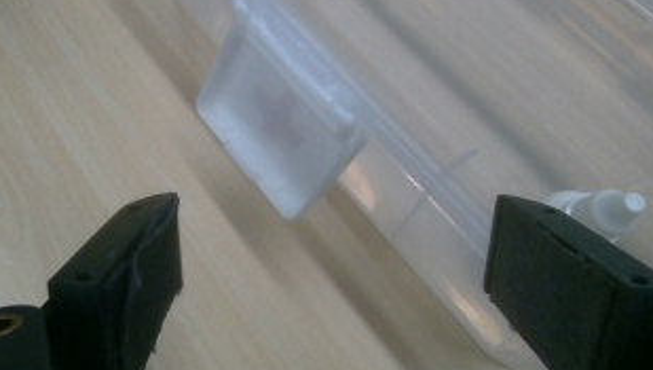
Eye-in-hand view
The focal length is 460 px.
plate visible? Nope.
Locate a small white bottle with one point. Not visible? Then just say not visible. x=599, y=210
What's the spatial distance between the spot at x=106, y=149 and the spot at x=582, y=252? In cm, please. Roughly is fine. 23 cm.
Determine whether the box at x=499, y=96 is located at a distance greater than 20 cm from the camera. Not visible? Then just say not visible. Yep.
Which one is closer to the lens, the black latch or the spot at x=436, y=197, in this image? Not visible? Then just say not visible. not visible
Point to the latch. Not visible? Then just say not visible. x=277, y=127
